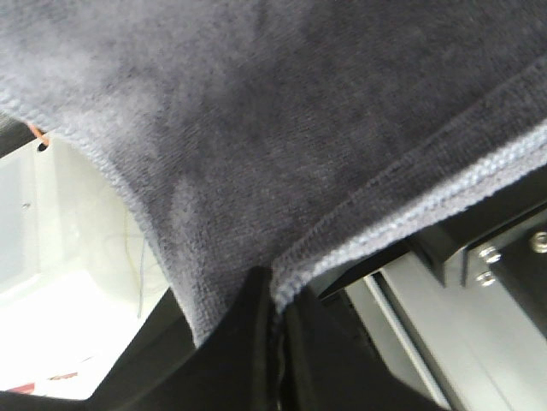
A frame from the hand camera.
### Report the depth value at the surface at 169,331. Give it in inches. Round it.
10

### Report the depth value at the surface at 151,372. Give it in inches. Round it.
10

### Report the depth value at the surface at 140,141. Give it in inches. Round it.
6

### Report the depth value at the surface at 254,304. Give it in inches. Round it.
4

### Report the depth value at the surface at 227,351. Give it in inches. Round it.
3

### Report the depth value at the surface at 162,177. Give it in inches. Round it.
6

